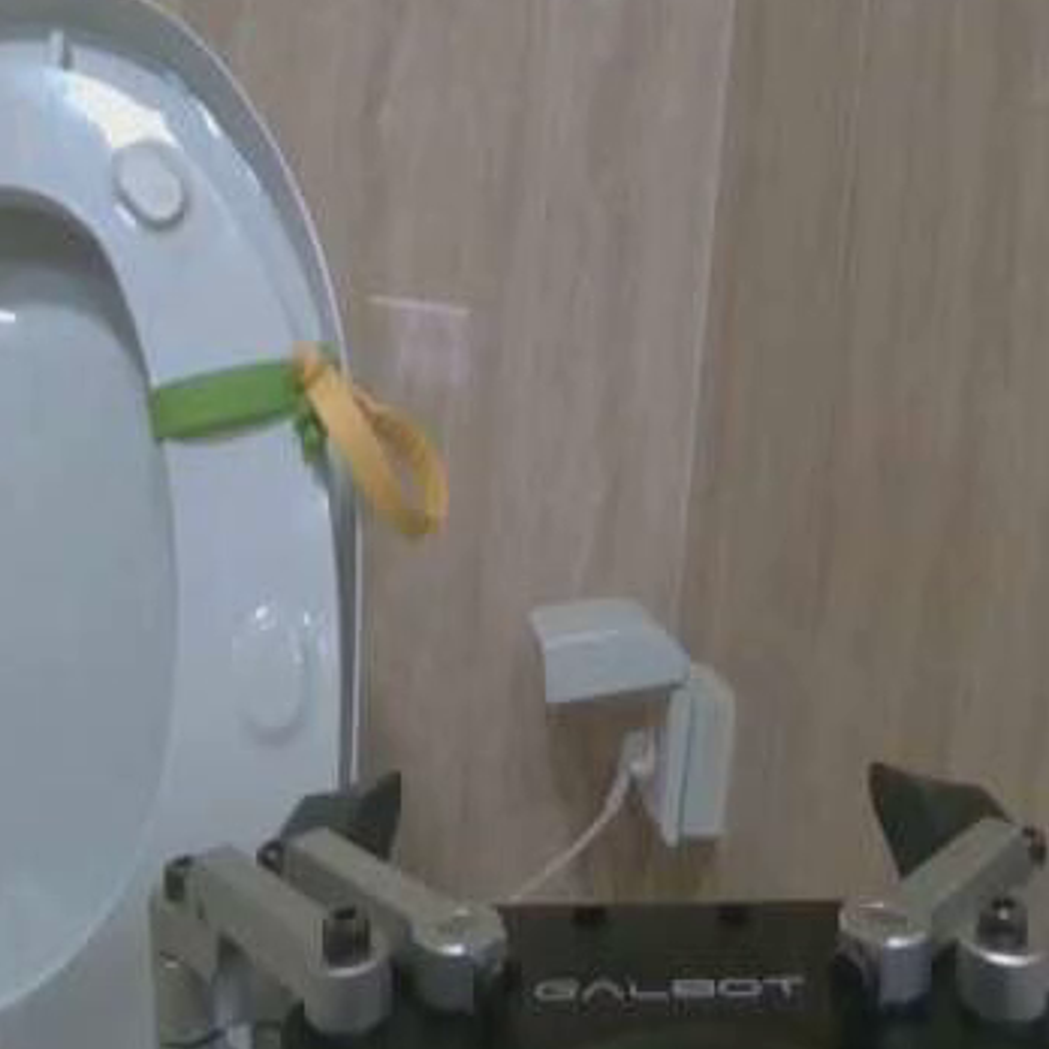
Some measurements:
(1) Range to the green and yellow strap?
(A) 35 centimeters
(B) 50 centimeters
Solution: B
